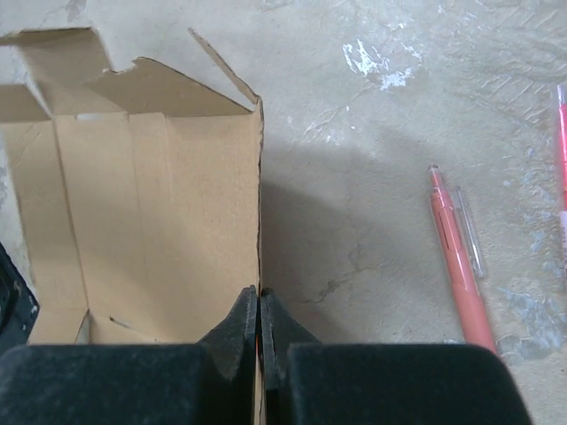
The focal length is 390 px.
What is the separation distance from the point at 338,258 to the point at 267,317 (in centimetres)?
12.4

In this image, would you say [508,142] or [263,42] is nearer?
[508,142]

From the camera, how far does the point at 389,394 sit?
1.27 inches

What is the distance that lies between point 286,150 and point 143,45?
18.1 centimetres

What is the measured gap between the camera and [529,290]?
17.6cm

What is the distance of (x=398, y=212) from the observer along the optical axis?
20.8 centimetres

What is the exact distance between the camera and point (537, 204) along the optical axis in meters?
0.175

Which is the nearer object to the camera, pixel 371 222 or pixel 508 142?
pixel 508 142

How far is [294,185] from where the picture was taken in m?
0.243

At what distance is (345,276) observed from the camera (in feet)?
0.731

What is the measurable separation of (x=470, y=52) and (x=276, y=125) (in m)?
0.115

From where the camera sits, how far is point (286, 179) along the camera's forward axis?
246 millimetres

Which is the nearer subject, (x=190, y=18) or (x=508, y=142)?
(x=508, y=142)

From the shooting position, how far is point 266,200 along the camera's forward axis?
0.254 metres

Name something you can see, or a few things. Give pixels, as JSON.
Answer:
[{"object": "paper box", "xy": [139, 204]}]

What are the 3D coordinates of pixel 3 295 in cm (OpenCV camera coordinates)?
(-33.2, 9.8, 43.5)

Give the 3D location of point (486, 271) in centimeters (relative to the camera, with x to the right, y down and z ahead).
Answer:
(9.6, 2.8, 18.5)

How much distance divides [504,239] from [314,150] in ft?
0.364
